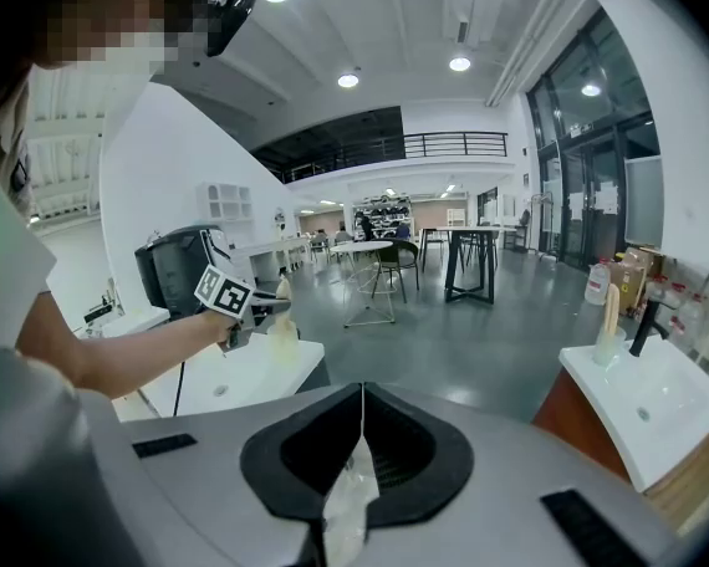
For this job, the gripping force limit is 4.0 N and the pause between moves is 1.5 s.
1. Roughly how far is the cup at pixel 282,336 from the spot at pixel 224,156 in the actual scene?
It's about 3.98 m.
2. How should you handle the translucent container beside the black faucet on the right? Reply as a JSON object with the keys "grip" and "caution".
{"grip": "gentle, around the sides", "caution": "keep it upright so the items standing in it do not fall out"}
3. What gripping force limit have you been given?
The gripping force limit is 4.0 N.
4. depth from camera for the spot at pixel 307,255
Close to 5.39 m.
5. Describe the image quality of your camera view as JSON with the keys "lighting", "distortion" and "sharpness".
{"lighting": "indoor ceiling lights, fairly even", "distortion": "strong wide-angle curve", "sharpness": "somewhat soft"}
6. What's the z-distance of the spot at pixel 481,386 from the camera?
0.78 m, roughly.
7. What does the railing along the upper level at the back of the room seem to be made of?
Dark painted metal
